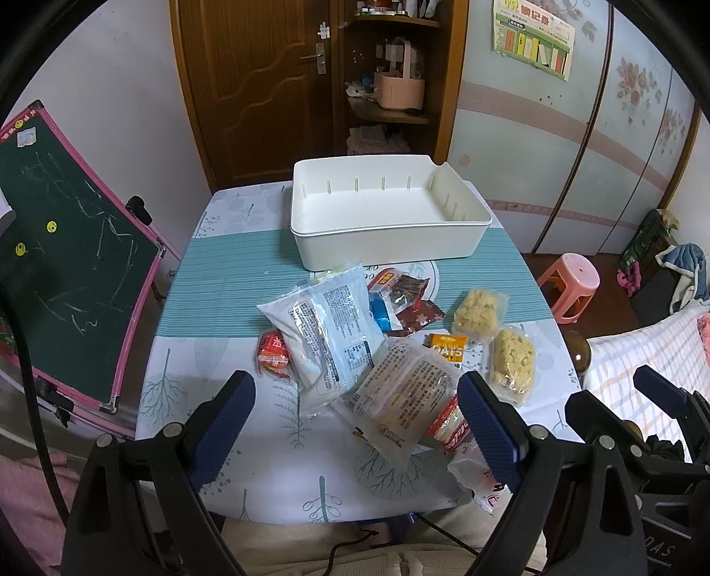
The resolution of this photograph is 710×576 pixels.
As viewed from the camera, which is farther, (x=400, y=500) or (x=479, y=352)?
(x=479, y=352)

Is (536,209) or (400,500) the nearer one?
(400,500)

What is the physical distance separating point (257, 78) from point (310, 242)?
1389mm

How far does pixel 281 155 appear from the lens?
1470 millimetres

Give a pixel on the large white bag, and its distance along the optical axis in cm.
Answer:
[329, 328], 29.3 cm

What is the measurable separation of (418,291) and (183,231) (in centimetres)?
143.1

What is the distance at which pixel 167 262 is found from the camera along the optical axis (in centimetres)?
113.1

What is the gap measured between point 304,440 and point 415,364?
0.503 feet

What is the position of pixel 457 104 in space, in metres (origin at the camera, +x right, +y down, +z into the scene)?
(0.378, -0.709, 0.745)

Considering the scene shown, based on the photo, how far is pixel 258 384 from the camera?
12.61 inches

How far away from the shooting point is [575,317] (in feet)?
3.490

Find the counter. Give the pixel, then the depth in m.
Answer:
[213,275], 0.430 m

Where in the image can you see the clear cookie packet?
[400,399]

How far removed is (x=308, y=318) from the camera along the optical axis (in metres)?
0.293

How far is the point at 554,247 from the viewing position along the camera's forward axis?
1.369 metres

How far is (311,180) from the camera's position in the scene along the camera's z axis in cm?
53.0

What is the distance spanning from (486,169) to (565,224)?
751mm

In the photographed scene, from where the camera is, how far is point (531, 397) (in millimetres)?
298

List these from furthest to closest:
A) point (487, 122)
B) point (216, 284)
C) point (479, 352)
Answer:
point (487, 122)
point (216, 284)
point (479, 352)

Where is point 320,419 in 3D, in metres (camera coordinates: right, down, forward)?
(-0.037, 0.140, 0.296)
